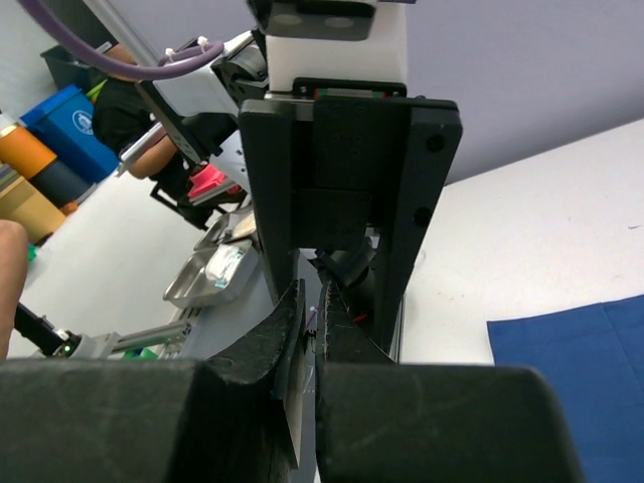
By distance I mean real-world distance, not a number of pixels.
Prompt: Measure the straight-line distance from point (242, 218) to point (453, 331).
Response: 66.6 cm.

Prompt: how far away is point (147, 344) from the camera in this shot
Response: 91.8 cm.

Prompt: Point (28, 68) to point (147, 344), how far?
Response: 222.0 cm.

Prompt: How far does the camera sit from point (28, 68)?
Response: 224.0 cm.

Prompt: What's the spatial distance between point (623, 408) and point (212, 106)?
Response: 48.7 cm.

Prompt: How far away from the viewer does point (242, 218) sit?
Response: 103.3 cm.

